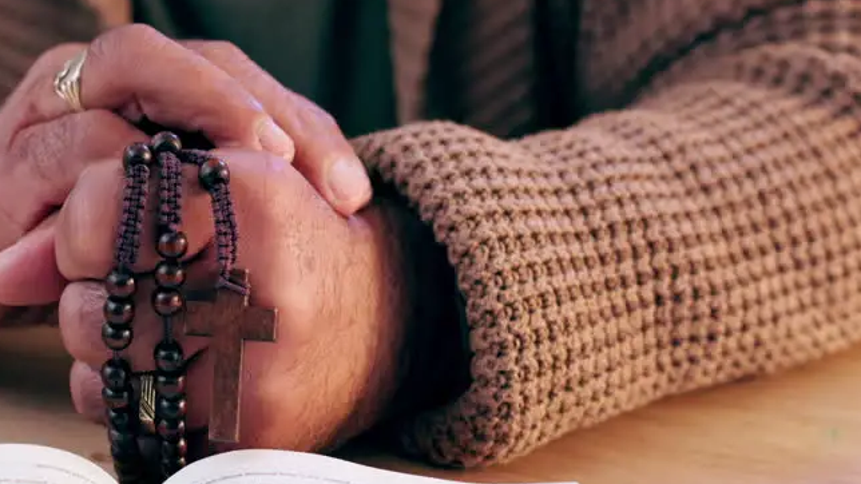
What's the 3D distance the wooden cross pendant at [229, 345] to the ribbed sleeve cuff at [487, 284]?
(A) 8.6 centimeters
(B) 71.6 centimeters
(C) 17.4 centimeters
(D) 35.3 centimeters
(A)
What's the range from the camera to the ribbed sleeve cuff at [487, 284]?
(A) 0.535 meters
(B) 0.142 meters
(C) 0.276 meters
(A)
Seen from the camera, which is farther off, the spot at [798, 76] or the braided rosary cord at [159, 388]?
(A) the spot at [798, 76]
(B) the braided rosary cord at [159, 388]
(A)
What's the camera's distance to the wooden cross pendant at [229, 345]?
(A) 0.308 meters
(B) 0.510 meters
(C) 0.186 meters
(B)
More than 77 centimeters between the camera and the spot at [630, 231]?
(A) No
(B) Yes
(A)
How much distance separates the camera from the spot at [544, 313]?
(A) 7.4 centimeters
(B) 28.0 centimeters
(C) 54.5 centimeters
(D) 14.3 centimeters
(C)
